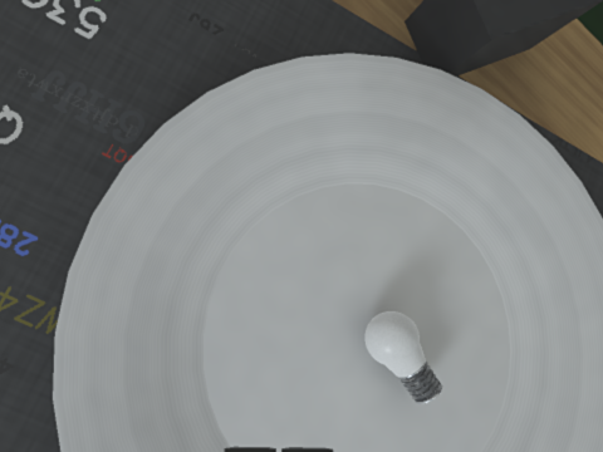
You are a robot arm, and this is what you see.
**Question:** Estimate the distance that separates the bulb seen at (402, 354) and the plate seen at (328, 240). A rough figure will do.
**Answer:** 2 in

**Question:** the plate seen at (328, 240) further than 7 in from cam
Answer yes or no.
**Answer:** Yes

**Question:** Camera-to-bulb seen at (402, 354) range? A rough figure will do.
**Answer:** 8 in

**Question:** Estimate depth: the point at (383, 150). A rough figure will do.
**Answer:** 9 in

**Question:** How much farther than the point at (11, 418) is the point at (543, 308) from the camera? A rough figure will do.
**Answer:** 2 in

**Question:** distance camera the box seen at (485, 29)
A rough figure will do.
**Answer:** 9 in

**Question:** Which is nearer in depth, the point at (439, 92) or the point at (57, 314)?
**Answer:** The point at (57, 314)

